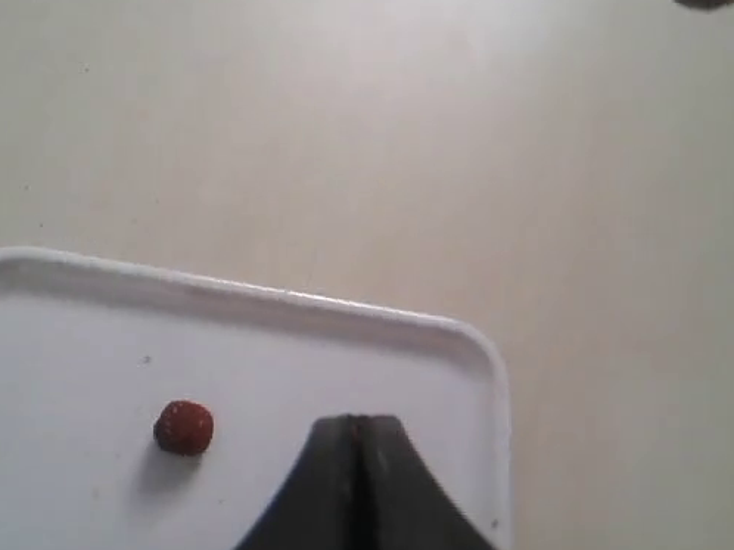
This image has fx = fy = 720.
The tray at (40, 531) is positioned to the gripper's left.
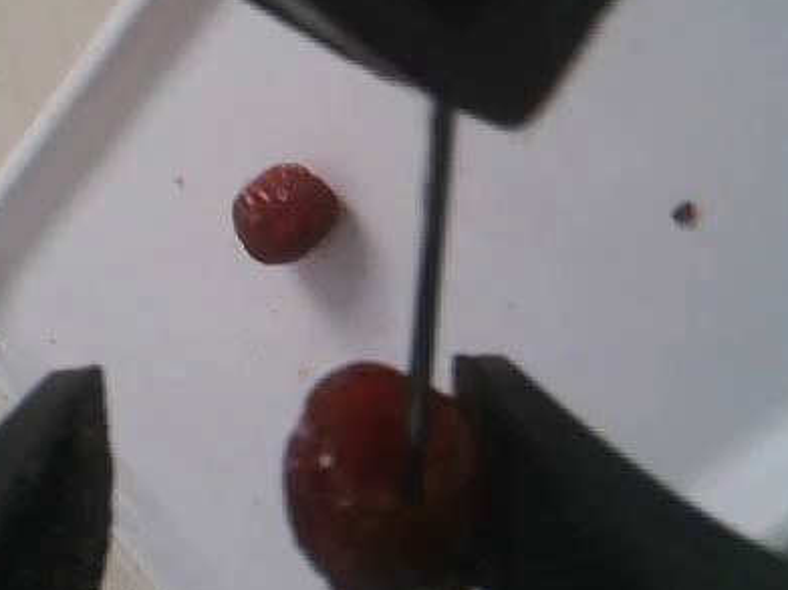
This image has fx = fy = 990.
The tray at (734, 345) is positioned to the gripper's right.
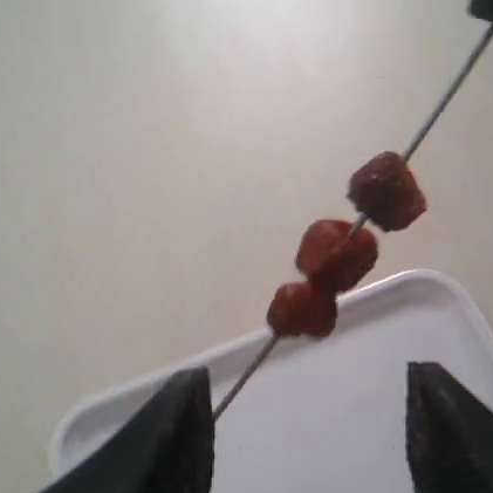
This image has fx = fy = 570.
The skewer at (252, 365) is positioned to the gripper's left.
